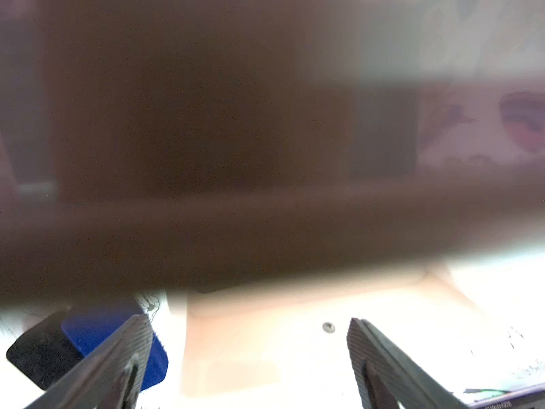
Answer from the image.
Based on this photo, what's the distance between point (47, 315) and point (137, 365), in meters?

0.235 m

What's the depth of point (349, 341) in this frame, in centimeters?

10.4 cm

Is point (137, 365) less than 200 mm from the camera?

Yep

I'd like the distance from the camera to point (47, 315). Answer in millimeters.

215 mm

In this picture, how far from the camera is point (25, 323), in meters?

0.213 m

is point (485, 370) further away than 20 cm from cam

Yep

